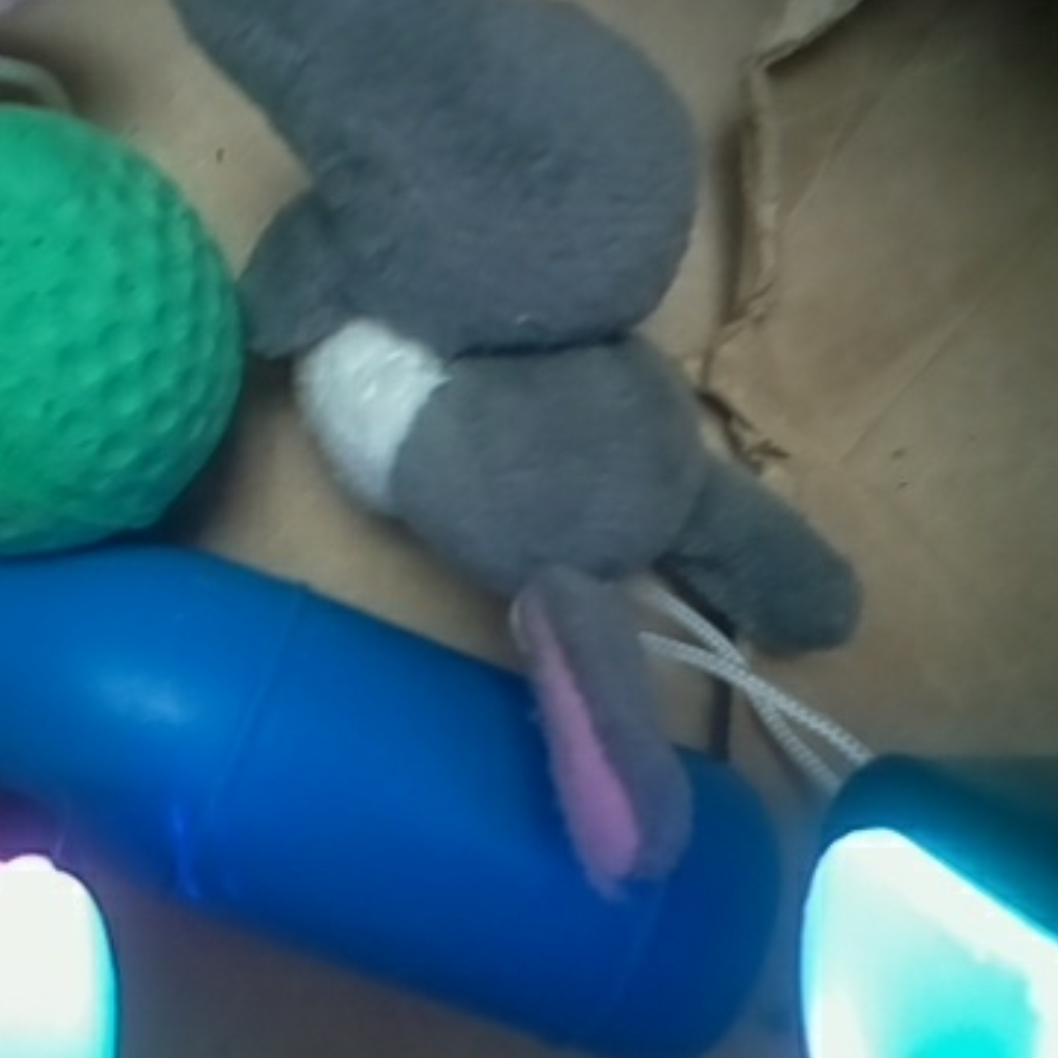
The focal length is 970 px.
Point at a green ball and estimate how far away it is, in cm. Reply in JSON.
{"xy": [7, 328], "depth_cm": 7.6}
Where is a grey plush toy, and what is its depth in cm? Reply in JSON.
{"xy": [472, 232], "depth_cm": 8.3}
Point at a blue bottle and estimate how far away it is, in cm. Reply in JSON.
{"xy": [267, 749], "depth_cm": 8.4}
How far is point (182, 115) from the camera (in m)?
0.114
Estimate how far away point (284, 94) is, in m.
0.080
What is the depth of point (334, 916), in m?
0.086
